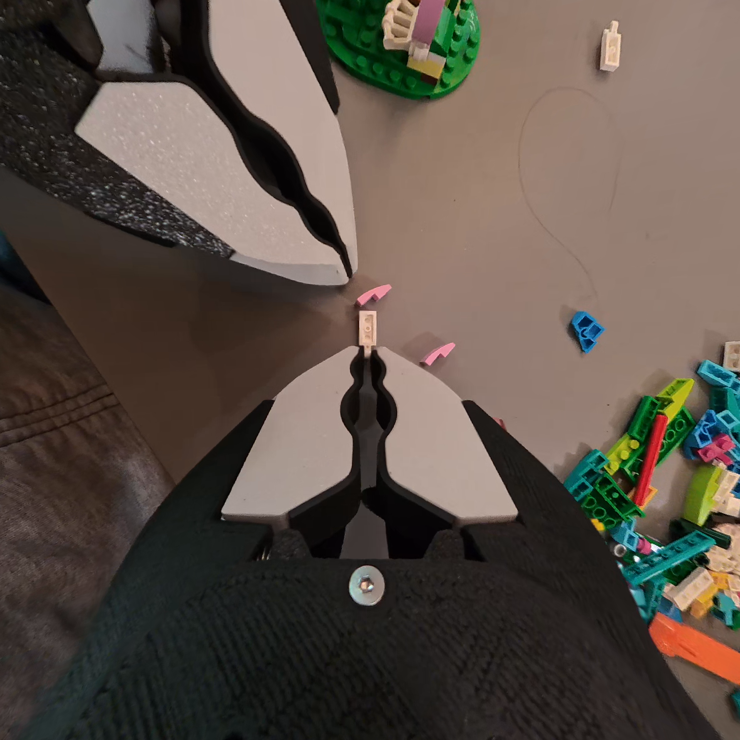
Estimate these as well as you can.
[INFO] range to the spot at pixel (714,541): 16 cm.
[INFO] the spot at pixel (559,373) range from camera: 16 cm.
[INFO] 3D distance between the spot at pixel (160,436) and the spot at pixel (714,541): 27 cm.
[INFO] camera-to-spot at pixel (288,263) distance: 11 cm.
